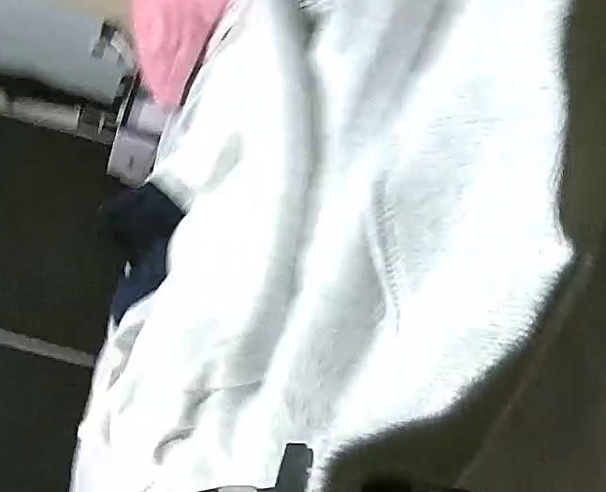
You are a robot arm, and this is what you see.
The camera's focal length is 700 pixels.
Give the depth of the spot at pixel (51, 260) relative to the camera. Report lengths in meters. 2.59 metres
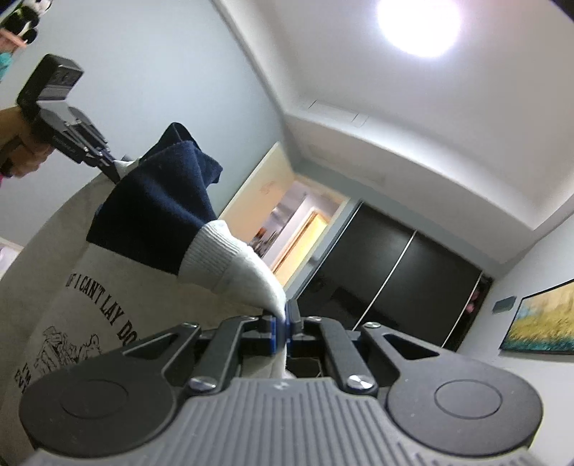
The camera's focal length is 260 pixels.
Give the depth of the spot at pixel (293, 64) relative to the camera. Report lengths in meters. 2.18 metres
